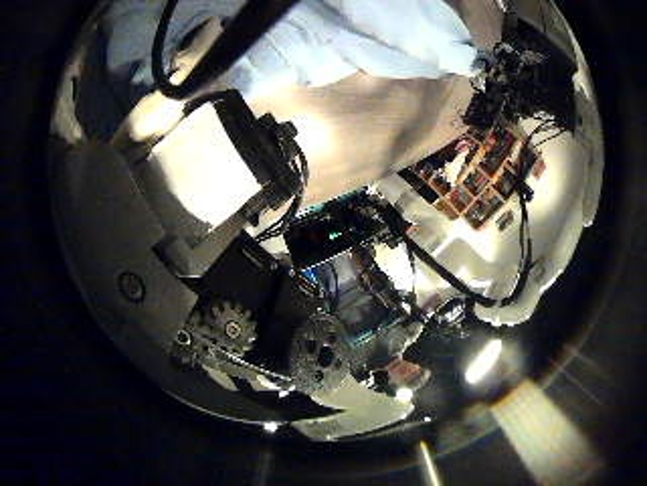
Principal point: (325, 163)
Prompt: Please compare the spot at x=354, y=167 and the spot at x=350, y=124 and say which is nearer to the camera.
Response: The spot at x=350, y=124

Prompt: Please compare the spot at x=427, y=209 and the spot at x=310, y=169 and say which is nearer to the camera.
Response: The spot at x=310, y=169

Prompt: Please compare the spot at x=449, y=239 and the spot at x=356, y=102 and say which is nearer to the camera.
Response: The spot at x=356, y=102

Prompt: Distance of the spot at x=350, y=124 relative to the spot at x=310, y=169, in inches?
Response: About 3.8 inches

